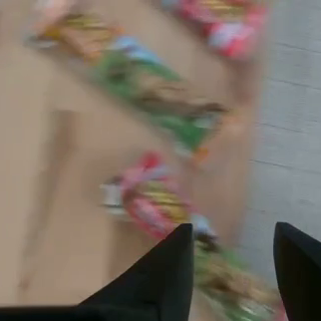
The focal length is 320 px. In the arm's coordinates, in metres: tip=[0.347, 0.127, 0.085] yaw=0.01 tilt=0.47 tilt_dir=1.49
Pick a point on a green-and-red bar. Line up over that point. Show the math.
Green-and-red bar: pixel (227, 284)
Spot straight below the gripper: (213, 224)
Gap right in the image ≈ 0.008 m
Gap up in the image ≈ -0.034 m
Image right, in the arm's axes = (cos(yaw), sin(yaw)) = (cos(0.01), sin(0.01)) = (1.000, 0.010)
Image up, in the arm's axes = (-sin(yaw), cos(yaw)) = (-0.010, 1.000)
Move = gap right · image right + gap up · image up = 0.008 · (1.000, 0.010) + (-0.034) · (-0.010, 1.000) = (0.008, -0.034) m
Target = tip + move = (0.347, 0.127) + (0.008, -0.034) = (0.355, 0.093) m
Distance to move = √(0.008² + (-0.034)²) = 0.035 m
Lined up before the move (within 0.02 m)? 0.035 ≥ 0.02, so no
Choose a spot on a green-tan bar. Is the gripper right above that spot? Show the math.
Green-tan bar: pixel (153, 91)
Spot straight below the gripper: (213, 224)
Gap right in the image ≈ -0.037 m
Gap up in the image ≈ 0.078 m
Image right, in the arm's axes = (cos(yaw), sin(yaw)) = (cos(0.01), sin(0.01)) = (1.000, 0.010)
Image up, in the arm's axes = (-sin(yaw), cos(yaw)) = (-0.010, 1.000)
Move = gap right · image right + gap up · image up = -0.037 · (1.000, 0.010) + 0.078 · (-0.010, 1.000) = (-0.038, 0.078) m
Target = tip + move = (0.347, 0.127) + (-0.038, 0.078) = (0.309, 0.205) m
Distance to move = √((-0.038)² + 0.078²) = 0.087 m
Lined up (within 0.02 m)? 0.087 ≥ 0.02, so no
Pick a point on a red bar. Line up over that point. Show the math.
Red bar: pixel (149, 201)
Spot straight below the gripper: (213, 224)
Gap right in the image ≈ -0.040 m
Gap up in the image ≈ 0.015 m
Image right, in the arm's axes = (cos(yaw), sin(yaw)) = (cos(0.01), sin(0.01)) = (1.000, 0.010)
Image up, in the arm's axes = (-sin(yaw), cos(yaw)) = (-0.010, 1.000)
Move = gap right · image right + gap up · image up = -0.040 · (1.000, 0.010) + 0.015 · (-0.010, 1.000) = (-0.040, 0.015) m
Target = tip + move = (0.347, 0.127) + (-0.040, 0.015) = (0.307, 0.142) m
Distance to move = √((-0.040)² + 0.015²) = 0.043 m
Lined up before the move (within 0.02 m)? 0.043 ≥ 0.02, so no
